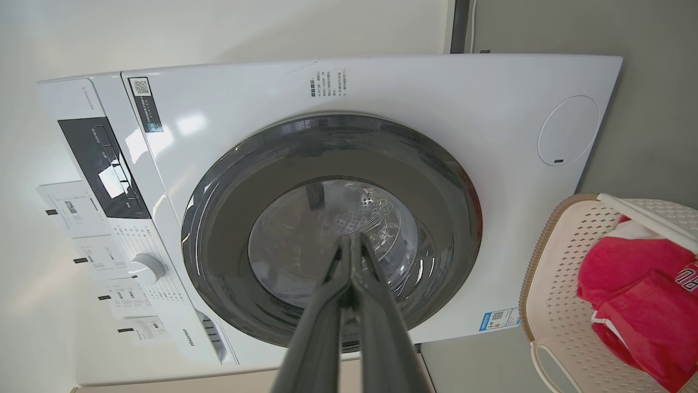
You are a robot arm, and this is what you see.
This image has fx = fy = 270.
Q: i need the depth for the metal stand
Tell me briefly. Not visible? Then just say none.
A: none
Q: Need depth of the spot at (242, 190) from the camera. Tell me briefly.
A: Estimated at 38.3 cm.
